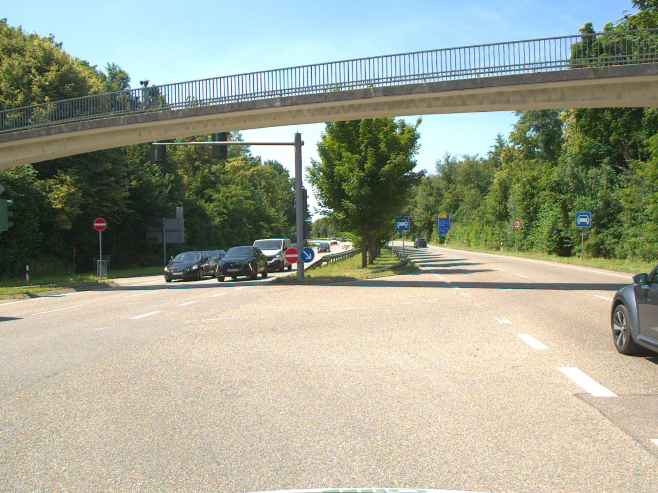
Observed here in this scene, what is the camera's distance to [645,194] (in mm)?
34561

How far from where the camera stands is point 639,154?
122 feet

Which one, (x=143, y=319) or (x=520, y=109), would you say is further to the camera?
(x=520, y=109)

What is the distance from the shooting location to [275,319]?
538 inches

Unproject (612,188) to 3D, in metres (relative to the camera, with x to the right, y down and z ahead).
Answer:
(17.24, -3.34, 40.00)

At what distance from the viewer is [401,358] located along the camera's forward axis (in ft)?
29.1

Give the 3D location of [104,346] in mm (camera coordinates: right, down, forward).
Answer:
(-3454, 1469, 10268)

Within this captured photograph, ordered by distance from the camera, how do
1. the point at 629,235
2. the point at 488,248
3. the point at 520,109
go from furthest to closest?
the point at 488,248 → the point at 629,235 → the point at 520,109

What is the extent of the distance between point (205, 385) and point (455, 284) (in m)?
17.1

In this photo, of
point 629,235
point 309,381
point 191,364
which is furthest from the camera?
point 629,235

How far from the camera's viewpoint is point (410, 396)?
6769 millimetres

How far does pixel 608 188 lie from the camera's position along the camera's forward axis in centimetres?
3997

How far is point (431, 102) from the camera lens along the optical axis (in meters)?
22.0

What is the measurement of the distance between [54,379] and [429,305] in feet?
32.9

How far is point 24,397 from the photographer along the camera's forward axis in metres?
6.93

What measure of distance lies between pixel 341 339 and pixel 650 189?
29497mm

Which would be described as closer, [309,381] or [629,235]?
[309,381]

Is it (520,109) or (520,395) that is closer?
(520,395)

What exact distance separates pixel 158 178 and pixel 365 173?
2742cm

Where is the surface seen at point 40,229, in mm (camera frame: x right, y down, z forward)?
(-20613, -1121, 47790)

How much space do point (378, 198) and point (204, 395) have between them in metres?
27.2

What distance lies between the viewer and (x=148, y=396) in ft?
22.6

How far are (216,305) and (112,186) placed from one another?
33.5 metres
